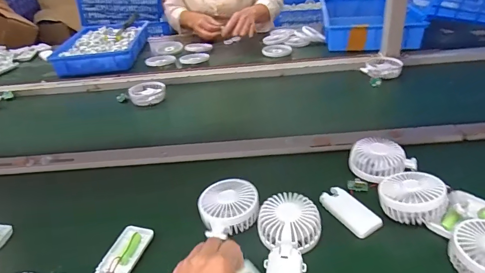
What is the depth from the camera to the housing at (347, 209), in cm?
55.0
